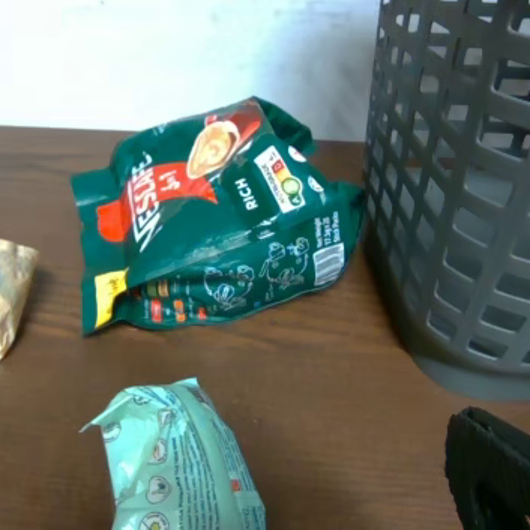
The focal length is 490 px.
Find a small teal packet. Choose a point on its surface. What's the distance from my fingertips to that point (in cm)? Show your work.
Where the fingertips would meet: at (204, 432), depth ≈ 9.5 cm
Small teal packet: at (183, 487), depth ≈ 20.1 cm
Forward = object depth - fingertip depth = 20.1 - 9.5 = 10.6 cm
Right of the fingertips ≈ -0.9 cm
Down from the fingertips ≈ 6.0 cm
Straight-line distance = √(forward² + right² + down²) = √(10.6² + (-0.9)² + 6.0²) = 12.2 cm
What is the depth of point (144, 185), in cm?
38.4
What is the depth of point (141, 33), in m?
0.547
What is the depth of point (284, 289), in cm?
34.1
